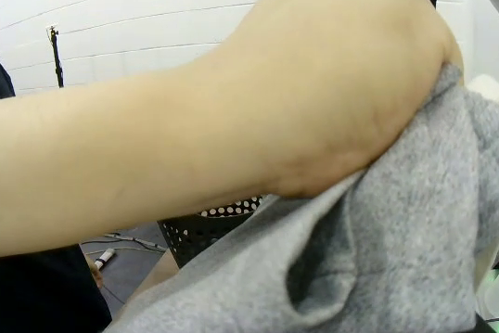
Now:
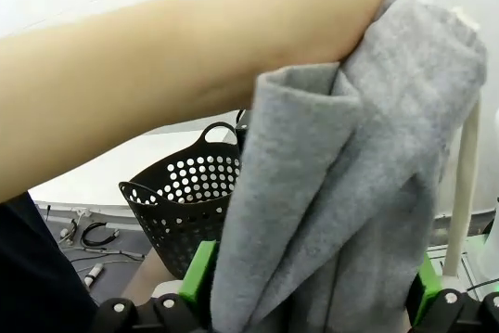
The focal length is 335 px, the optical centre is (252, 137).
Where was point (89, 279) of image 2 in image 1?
[99, 263]
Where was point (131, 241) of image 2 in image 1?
[146, 230]
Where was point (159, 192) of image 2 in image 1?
hidden
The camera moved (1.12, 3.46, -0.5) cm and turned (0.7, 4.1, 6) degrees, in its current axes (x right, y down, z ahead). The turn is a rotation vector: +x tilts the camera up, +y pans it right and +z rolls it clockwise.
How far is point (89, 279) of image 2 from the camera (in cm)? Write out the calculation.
Match in image 1: (99, 263)
Lens distortion: too large to triangulate
Estimated depth ≈ 178.4 cm
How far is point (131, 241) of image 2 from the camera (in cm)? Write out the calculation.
Match in image 1: (146, 230)
Lens distortion: too large to triangulate
Estimated depth ≈ 212.1 cm
